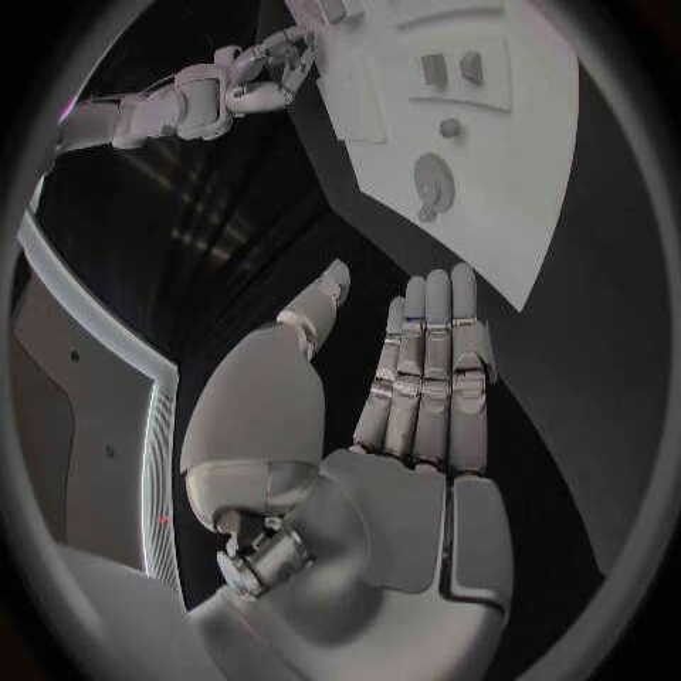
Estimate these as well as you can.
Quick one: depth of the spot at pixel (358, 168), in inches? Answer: 11.6 in
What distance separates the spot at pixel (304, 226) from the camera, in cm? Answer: 84.8 cm
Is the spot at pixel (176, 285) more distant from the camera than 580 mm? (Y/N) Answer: Y
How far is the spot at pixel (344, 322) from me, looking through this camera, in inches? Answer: 25.6 in
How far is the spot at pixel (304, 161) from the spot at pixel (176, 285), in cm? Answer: 77.5 cm
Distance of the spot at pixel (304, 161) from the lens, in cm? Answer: 65.8 cm
